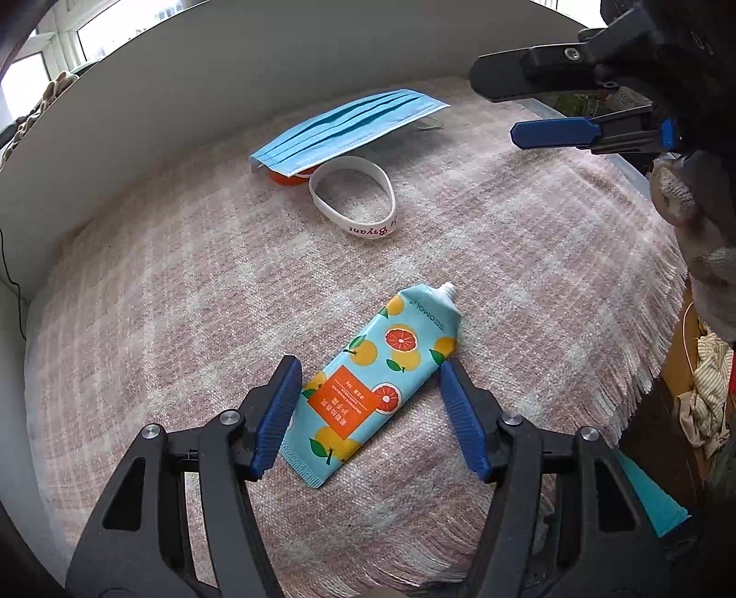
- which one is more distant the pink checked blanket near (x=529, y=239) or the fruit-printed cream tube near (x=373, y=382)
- It would be the pink checked blanket.
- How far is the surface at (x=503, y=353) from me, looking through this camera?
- Roughly 11.3cm from the viewpoint.
